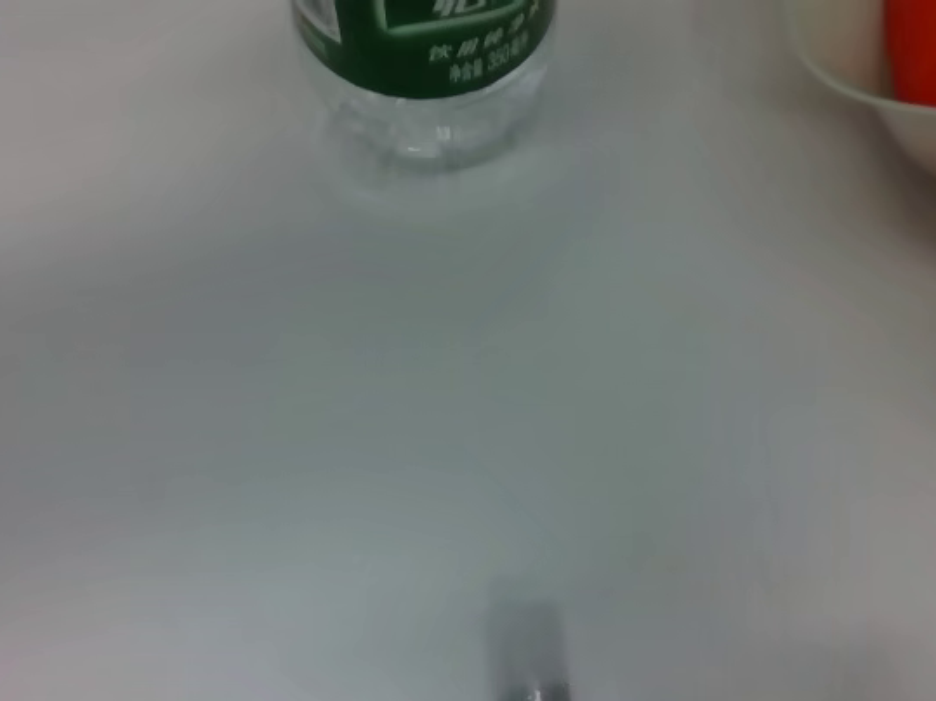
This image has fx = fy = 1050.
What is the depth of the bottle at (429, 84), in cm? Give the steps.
Actual span: about 5.2 cm
Opposite edges: (313, 84), (540, 84)
Apparent span = 540 - 313 = 227 px
Depth = focal length * actual span / apparent span = 1050 * 5.2 / 227 = 24.1 cm
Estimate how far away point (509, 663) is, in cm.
21.2
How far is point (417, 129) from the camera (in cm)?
23.8
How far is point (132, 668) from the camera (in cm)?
21.2
